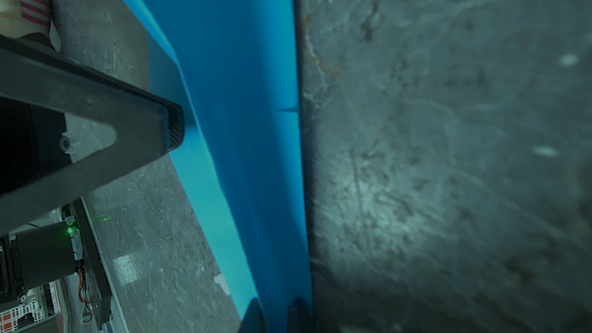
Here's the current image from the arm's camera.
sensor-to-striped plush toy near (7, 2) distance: 34.1 centimeters
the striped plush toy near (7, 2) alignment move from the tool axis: left: 30.3 centimeters, then up: 6.6 centimeters
